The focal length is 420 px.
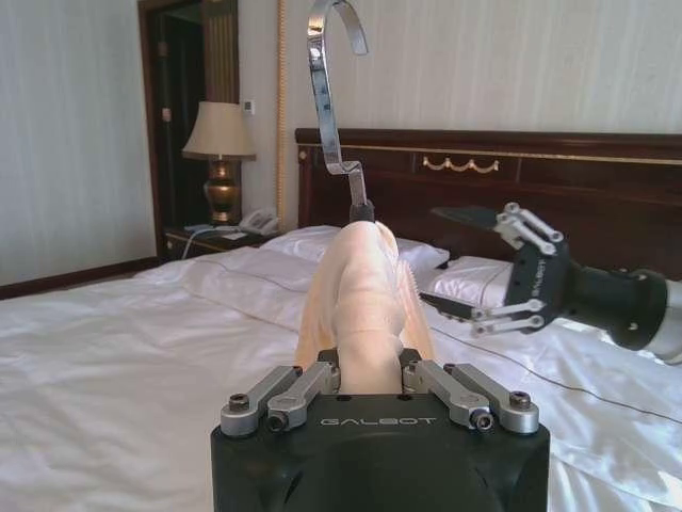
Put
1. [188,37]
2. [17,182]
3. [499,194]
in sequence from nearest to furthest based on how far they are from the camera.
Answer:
[499,194] → [17,182] → [188,37]

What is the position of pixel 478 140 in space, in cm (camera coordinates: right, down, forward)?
(58.0, -52.1, 179.2)

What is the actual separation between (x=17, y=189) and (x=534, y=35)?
10.716 feet

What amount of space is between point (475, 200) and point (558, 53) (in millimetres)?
634

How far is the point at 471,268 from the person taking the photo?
163.4 cm

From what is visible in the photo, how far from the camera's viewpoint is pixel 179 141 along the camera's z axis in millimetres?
3529

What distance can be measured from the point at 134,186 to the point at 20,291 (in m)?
1.144

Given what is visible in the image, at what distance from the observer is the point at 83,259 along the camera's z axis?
329.1 centimetres

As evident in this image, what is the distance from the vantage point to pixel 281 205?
2653mm

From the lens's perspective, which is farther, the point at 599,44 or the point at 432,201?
the point at 432,201

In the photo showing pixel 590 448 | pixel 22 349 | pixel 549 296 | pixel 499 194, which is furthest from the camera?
pixel 499 194

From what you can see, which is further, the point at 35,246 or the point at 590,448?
the point at 35,246

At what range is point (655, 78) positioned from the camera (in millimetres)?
1447

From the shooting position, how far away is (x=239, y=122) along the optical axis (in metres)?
2.469

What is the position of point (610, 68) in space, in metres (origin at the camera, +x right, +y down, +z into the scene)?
(0.973, -0.705, 1.518)

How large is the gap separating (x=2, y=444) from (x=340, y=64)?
2.095 meters

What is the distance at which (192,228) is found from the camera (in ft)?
8.000

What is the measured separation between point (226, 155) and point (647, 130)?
6.603ft

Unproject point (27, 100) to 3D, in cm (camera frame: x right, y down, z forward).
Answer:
(-213.7, -109.0, 280.8)

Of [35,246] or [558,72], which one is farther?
[35,246]

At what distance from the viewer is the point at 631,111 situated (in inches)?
59.19

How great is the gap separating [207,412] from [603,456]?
0.718 metres

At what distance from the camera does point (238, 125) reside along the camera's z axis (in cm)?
246.1
